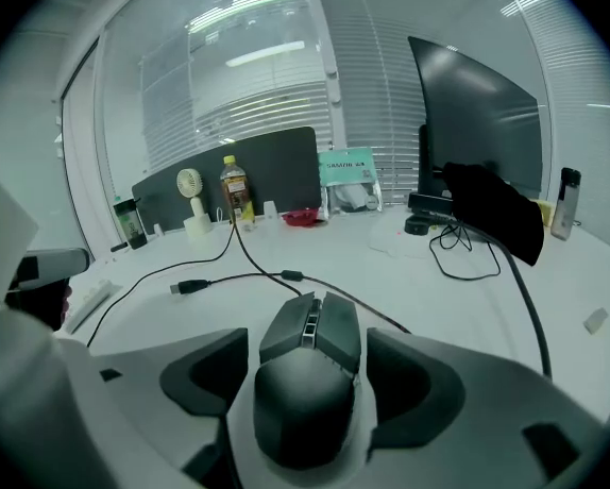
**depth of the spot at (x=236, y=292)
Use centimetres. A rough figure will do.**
approximately 18 centimetres

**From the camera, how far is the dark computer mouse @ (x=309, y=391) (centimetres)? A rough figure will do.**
approximately 6 centimetres

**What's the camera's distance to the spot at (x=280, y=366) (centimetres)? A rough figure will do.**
approximately 7 centimetres

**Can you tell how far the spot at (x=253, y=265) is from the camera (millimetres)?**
approximately 243 millimetres

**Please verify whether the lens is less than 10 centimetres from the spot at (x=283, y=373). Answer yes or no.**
yes

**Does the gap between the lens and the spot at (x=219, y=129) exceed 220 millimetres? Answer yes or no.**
yes

